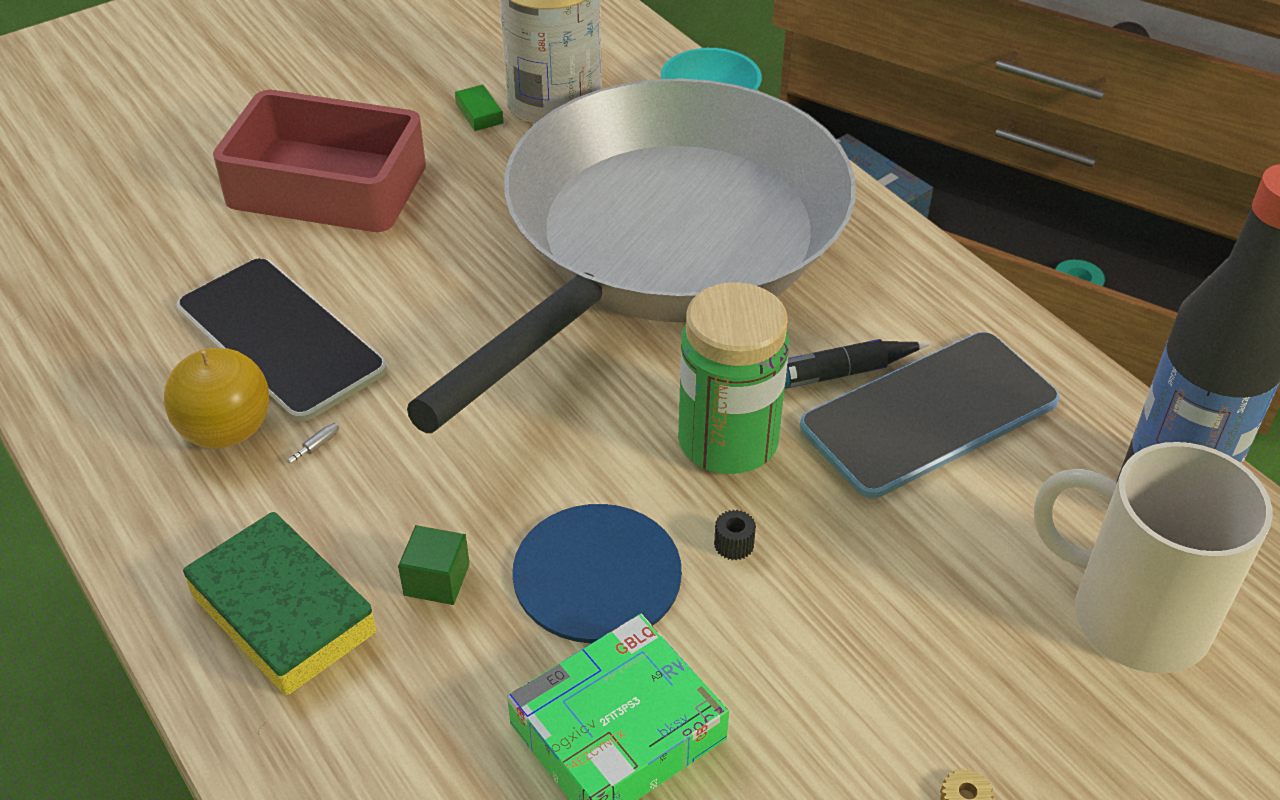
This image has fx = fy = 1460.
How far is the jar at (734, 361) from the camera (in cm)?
87.6
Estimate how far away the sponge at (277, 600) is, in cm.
76.0
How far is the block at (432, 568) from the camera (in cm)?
80.2
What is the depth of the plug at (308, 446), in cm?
88.6
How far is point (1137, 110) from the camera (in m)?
1.668
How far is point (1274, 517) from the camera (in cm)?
85.2
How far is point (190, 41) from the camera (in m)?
1.197
